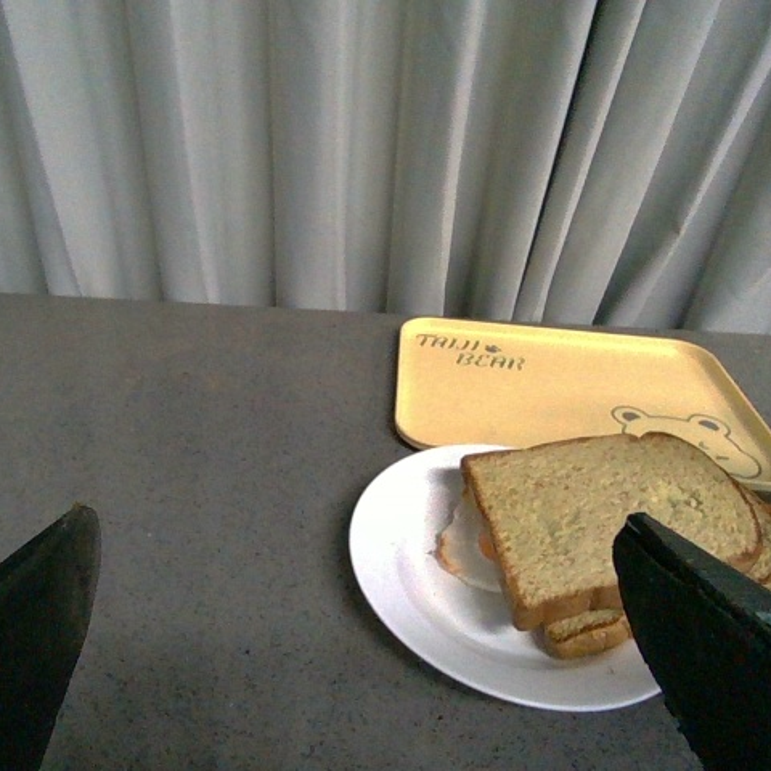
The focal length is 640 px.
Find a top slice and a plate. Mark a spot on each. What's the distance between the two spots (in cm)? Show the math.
Top slice: pixel (554, 501), depth: about 37.0 cm
Plate: pixel (450, 622), depth: about 36.5 cm
Difference across the image: about 9.2 cm
Depth difference = 37.0 - 36.5 = 0.5 cm
Straight-line distance = sqrt(difference across the image^2 + depth difference^2) = sqrt(9.2^2 + 0.5^2) = 9.2 cm
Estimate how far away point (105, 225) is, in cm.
71.1
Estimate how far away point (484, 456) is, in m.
0.41
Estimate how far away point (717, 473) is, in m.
0.36
